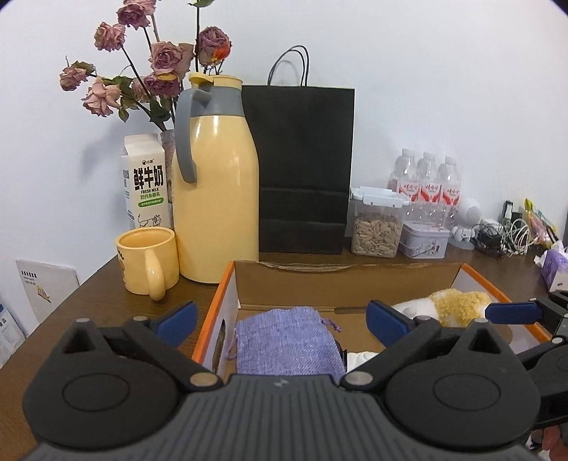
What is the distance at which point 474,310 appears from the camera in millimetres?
212

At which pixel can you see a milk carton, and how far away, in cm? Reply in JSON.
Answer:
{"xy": [145, 181], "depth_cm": 42.7}

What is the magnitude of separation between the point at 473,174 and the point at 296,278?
61.8 centimetres

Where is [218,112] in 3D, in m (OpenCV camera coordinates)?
(-0.091, -0.176, 0.340)

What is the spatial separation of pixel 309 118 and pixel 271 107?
0.075m

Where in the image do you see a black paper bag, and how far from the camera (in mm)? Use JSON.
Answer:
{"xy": [301, 170], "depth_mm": 488}

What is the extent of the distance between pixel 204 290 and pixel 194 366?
0.331m

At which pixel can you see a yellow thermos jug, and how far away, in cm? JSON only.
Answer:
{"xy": [216, 184], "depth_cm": 35.4}

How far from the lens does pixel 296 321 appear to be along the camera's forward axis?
0.825ft

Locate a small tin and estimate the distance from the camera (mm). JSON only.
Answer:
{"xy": [422, 239], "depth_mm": 504}

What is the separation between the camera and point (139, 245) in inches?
15.26

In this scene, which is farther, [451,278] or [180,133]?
[451,278]

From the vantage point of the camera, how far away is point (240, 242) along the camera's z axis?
0.402 metres

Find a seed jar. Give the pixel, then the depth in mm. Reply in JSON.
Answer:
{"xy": [376, 223], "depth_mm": 497}

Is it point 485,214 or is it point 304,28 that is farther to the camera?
point 485,214

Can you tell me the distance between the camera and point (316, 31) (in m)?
0.477

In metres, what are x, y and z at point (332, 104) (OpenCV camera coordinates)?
(0.092, -0.243, 0.439)

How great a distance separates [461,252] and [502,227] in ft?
0.620

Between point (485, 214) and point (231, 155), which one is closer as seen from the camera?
point (231, 155)

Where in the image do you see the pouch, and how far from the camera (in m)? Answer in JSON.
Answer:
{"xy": [287, 344], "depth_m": 0.223}

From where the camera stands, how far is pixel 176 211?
1.237 ft

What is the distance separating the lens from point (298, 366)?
19.8 centimetres

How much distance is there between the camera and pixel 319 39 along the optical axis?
1.589 ft
